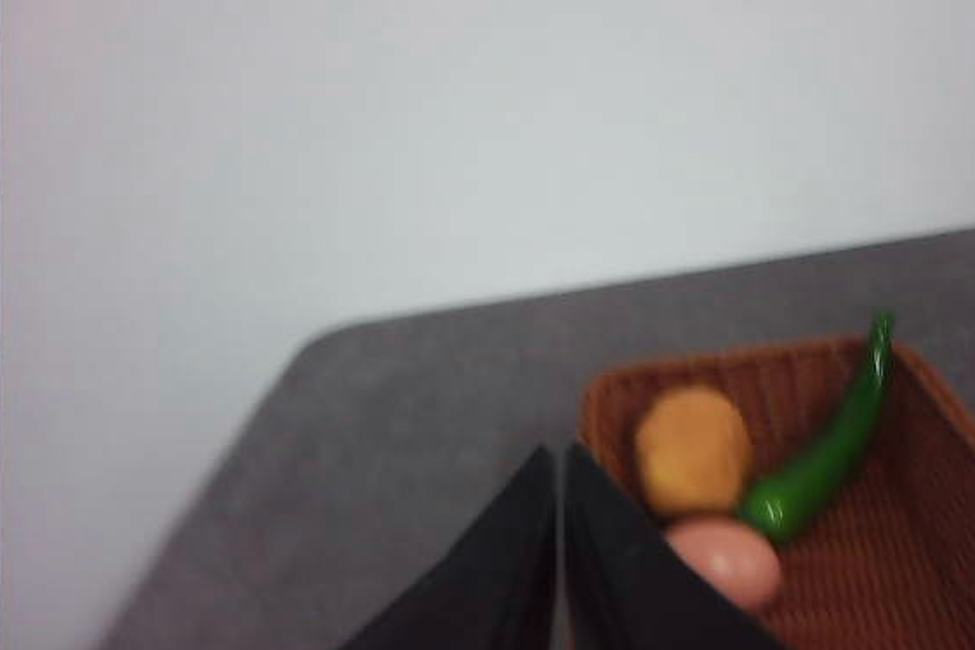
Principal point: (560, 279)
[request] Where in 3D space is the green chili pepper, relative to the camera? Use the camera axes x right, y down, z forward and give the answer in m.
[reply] (0.113, 0.108, 0.393)
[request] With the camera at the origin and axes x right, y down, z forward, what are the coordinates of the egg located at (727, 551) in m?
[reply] (0.074, 0.121, 0.351)
